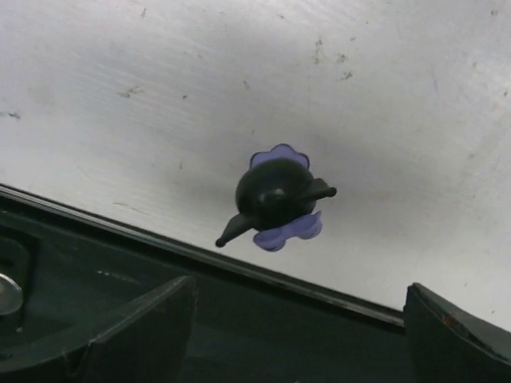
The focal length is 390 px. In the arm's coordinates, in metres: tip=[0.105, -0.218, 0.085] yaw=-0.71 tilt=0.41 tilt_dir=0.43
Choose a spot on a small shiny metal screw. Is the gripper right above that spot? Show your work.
Small shiny metal screw: pixel (12, 292)
Going straight down, the gripper lands at: (280, 208)
Gap right in the image ~ -0.149 m
Gap up in the image ~ -0.038 m
Image right, in the arm's axes = (cos(yaw), sin(yaw)) = (cos(-0.71), sin(-0.71)) = (0.758, -0.652)
Image up, in the arm's axes = (-sin(yaw), cos(yaw)) = (0.652, 0.758)
Move = gap right * image right + gap up * image up = -0.149 * (0.758, -0.652) + (-0.038) * (0.652, 0.758) = (-0.138, 0.068) m
Goal = tip + move = (0.105, -0.218) + (-0.138, 0.068) = (-0.033, -0.150) m
Distance to move = sqrt((-0.138)**2 + 0.068**2) = 0.154 m
Lined up (within 0.02 m)? 0.154 >= 0.02, so no
